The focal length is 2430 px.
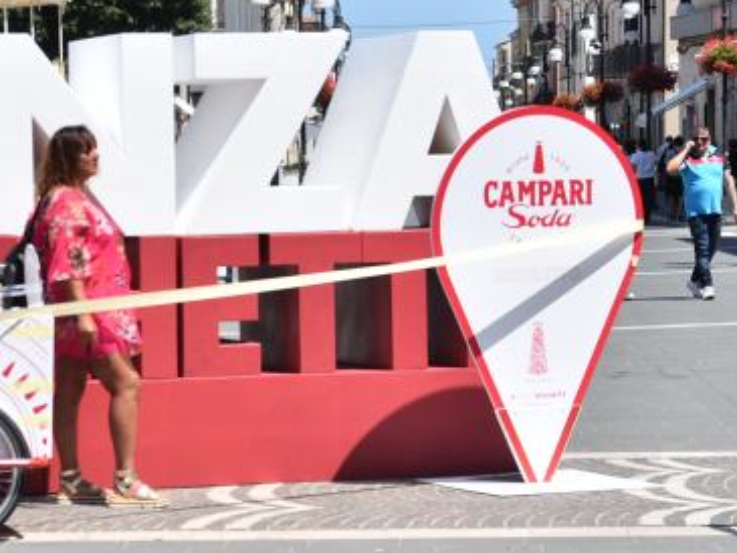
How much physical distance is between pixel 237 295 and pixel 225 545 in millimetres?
1634

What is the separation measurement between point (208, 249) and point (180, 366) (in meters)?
0.54

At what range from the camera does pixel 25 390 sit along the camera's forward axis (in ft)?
30.8

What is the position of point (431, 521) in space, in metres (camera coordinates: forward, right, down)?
(9.72, 0.25, 0.98)

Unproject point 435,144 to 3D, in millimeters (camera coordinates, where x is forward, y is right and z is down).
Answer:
(11778, 320, -638)

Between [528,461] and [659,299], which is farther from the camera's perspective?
[659,299]

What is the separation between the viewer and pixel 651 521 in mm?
9661

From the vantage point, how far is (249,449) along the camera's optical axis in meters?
10.8

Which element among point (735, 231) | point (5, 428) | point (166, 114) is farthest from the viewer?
point (735, 231)

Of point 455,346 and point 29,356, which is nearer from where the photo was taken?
point 29,356

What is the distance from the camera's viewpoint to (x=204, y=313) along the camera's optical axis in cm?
1078

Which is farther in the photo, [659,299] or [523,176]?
[659,299]

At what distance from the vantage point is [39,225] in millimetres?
9963

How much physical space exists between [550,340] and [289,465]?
4.23 ft

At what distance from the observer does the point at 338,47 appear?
1106 cm

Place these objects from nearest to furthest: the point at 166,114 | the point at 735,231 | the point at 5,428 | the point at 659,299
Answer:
the point at 5,428 → the point at 166,114 → the point at 659,299 → the point at 735,231

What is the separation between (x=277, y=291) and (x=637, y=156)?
124 feet

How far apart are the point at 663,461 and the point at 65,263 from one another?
3.26 meters

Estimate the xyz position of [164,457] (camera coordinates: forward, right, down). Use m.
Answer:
(10.69, -0.90, 0.80)

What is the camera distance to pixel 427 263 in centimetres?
1069

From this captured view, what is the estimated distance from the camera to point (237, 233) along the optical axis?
1104 centimetres

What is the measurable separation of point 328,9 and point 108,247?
119ft

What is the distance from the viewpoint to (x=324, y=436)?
35.8 ft
